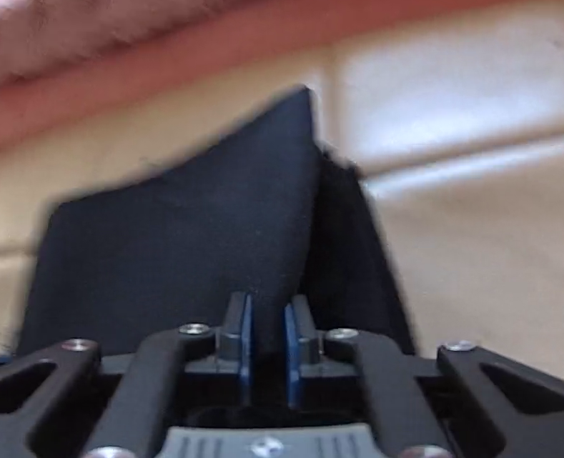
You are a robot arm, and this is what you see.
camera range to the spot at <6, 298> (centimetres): 40.1
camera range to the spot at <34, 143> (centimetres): 53.0
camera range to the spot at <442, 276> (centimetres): 26.7
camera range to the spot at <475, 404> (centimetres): 7.3
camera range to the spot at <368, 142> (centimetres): 34.0
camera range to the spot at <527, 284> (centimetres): 24.5
